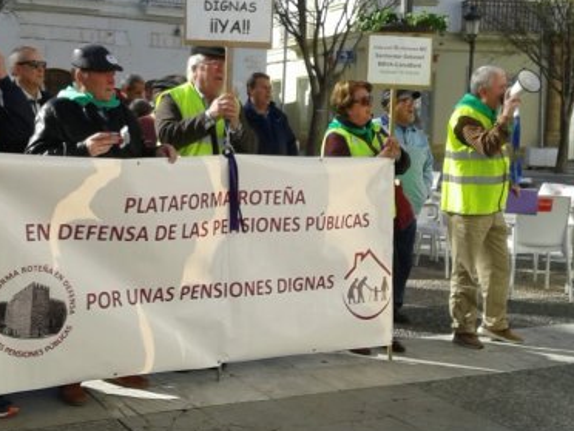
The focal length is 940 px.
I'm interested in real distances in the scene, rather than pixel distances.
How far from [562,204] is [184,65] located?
19.8 meters

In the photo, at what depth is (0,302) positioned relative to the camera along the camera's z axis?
4.47 metres

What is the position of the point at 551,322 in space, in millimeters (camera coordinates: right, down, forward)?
(2071, 836, 7525)

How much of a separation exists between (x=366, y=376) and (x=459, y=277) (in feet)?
4.04

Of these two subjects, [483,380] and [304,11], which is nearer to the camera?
[483,380]

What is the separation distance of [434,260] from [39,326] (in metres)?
6.67

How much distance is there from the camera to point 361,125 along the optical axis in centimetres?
633

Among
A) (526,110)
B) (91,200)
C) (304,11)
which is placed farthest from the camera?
(526,110)

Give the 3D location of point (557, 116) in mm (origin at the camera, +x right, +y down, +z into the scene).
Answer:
(9660, -3533, 34347)

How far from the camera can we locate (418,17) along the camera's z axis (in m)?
17.3

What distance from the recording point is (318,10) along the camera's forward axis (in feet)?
72.0

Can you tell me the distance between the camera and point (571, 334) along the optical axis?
7112mm

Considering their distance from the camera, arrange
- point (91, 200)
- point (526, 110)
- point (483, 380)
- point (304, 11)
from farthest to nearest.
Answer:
point (526, 110) > point (304, 11) > point (483, 380) > point (91, 200)

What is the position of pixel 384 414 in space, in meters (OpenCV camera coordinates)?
(0.52, 1.05, 5.00)

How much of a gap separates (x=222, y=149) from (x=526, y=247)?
377 cm

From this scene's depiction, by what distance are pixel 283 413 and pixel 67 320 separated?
1.23 metres

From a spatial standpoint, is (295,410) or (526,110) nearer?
(295,410)

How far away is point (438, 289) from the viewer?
28.8ft

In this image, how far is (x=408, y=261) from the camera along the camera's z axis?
22.6 ft

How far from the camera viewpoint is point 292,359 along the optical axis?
238 inches

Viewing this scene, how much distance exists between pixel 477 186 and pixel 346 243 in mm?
1207

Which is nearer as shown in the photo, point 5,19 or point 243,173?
point 243,173

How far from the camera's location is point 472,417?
5027 millimetres
